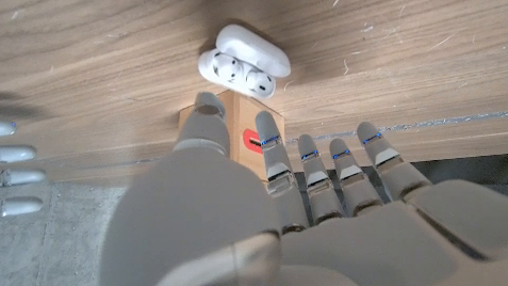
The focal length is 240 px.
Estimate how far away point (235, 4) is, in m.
0.143
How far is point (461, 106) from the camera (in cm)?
28.7
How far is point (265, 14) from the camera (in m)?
0.150
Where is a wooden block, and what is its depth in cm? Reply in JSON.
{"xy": [243, 107], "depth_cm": 23.6}
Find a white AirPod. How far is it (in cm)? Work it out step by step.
Position in the image: (243, 65)
Opposite edges: (216, 48), (275, 82)
Span in pixels = √((275 - 216)² + (82 - 48)²) = 68 px
True span ≈ 4.8 cm
Depth = focal length × true span / span in pixels = 240 × 4.8 / 68 = 16.9 cm
